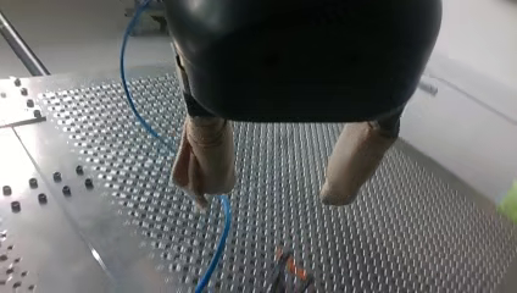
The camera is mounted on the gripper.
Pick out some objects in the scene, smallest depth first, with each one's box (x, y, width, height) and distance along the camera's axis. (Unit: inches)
- black bolt: [11, 201, 10, 11], 18.0 in
- metal rod: [0, 11, 50, 65], 29.5 in

